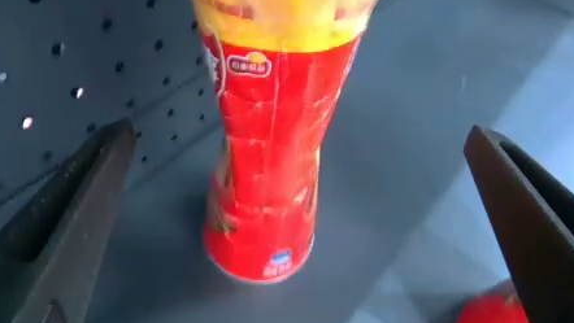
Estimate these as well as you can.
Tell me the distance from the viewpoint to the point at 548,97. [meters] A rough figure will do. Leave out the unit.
0.35
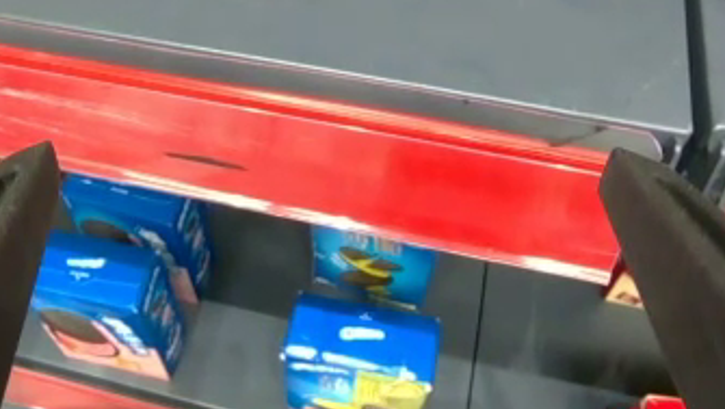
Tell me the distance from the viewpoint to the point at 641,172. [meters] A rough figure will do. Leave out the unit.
0.12
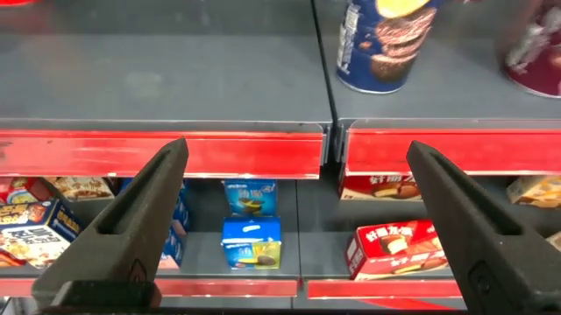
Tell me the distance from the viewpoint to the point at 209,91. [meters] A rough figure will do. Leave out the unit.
0.27
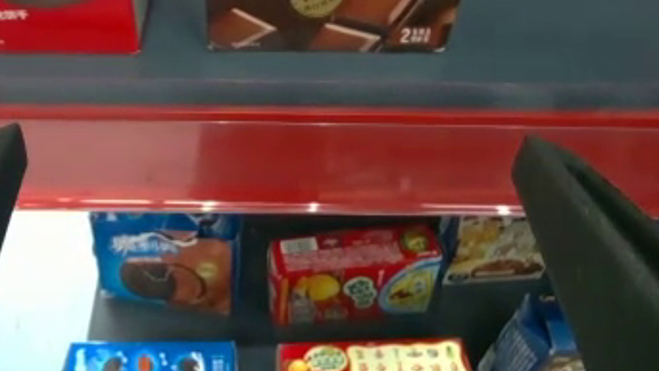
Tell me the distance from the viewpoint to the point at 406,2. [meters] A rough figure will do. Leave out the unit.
0.23
